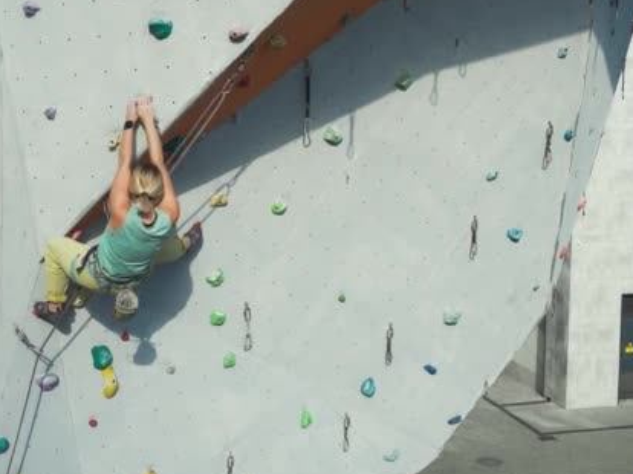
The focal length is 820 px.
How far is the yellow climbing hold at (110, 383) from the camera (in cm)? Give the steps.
Opposite edges: (108, 365), (111, 398)
Real span: about 14.7 cm
Span in the image = sqrt((111 - 108)^2 + (398 - 365)^2) = 33 px
Depth = focal length * real span / span in the image = 820 * 14.7 / 33 = 365.3 cm
